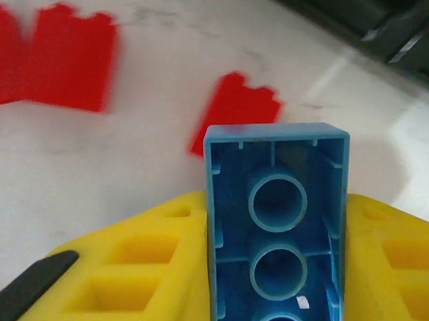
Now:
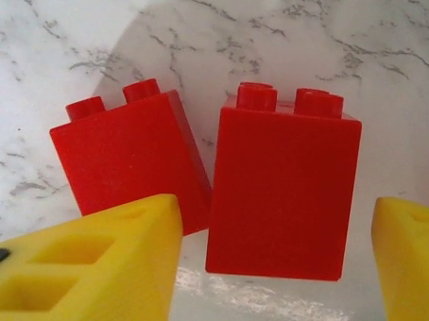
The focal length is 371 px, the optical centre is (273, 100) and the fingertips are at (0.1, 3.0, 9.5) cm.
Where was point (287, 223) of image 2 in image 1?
[71, 76]
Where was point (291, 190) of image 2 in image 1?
[75, 58]
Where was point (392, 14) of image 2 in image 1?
out of view
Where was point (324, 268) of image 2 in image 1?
[91, 103]
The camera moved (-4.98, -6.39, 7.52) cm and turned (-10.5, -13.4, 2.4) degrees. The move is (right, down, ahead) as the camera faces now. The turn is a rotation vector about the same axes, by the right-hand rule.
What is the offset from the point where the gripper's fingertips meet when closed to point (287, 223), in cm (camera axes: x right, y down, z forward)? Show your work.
Same point in image 1: (71, 76)
Lens distortion: small
Without the rotation = (71, 76) rotated by (10.5, 13.4, -2.4) degrees = (167, 18)
Shift in y = 18 - 223 = -205 px
Pixels from centre = 18 - 100 = -82 px
Depth = (focal length × move down - pixels from centre × move ahead) / shift = (371 × (-6.39) - (-82) × 7.52) / (-205) = (-2370.69 - (-616.64)) / (-205) = -1754.05 / (-205) = 8.6 cm
Right of the camera = (x - centre x) × depth / focal length = (287 - 273) × 8.6 / 371 = 0.3 cm
Down from the camera = (y - centre y) × depth / focal length = (223 - 100) × 8.6 / 371 = 2.9 cm
Offset = (right, down, depth) - fingertips = (0.3, 2.9, 8.6) - (0.1, 3.0, 9.5) = (0.2, -0.1, -0.9) cm
Would the fingertips close on that exact spot? yes
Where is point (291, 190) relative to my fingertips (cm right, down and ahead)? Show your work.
Same point in image 1: (75, 58)
Lens distortion: small
Without the rotation = (75, 58) rotated by (10.5, 13.4, -2.4) degrees = (168, 0)
Shift in y = 0 - 190 = -190 px
Pixels from centre = 0 - 100 = -100 px
Depth = (focal length × move down - pixels from centre × move ahead) / shift = (371 × (-6.39) - (-100) × 7.52) / (-190) = (-2370.69 - (-752)) / (-190) = -1618.69 / (-190) = 8.5 cm
Right of the camera = (x - centre x) × depth / focal length = (291 - 273) × 8.5 / 371 = 0.4 cm
Down from the camera = (y - centre y) × depth / focal length = (190 - 100) × 8.5 / 371 = 2.1 cm
Offset = (right, down, depth) - fingertips = (0.4, 2.1, 8.5) - (0.1, 3.0, 9.5) = (0.3, -0.9, -1.0) cm
Would the fingertips close on that exact spot? maybe
